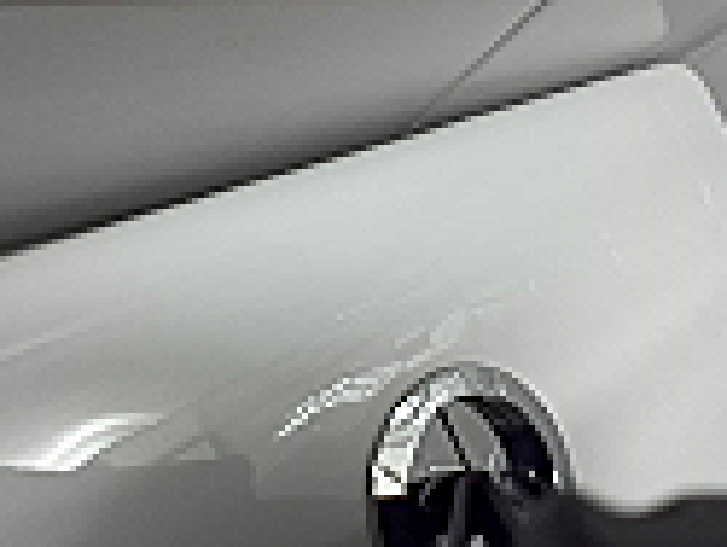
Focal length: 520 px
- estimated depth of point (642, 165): 19.6 cm
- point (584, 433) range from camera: 14.1 cm
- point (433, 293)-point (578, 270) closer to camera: point (433, 293)
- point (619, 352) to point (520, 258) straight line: 4.5 cm
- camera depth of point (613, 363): 15.6 cm
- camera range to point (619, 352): 15.8 cm
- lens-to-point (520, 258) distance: 15.1 cm
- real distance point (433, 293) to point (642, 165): 11.9 cm
